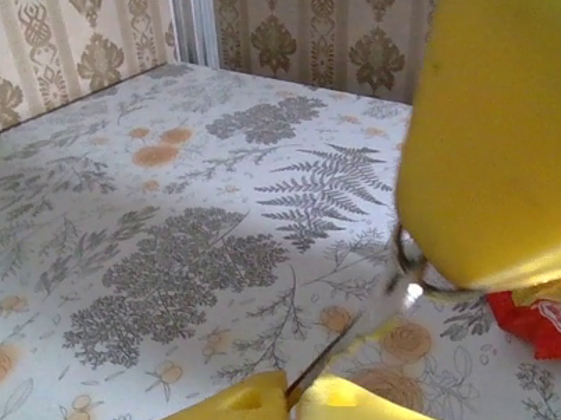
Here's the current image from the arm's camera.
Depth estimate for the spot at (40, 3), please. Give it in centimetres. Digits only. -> 55.1
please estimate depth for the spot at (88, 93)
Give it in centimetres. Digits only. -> 63.0
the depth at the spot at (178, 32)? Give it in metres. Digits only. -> 0.719
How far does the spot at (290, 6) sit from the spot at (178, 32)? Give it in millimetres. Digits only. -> 166
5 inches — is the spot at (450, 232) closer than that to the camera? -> yes
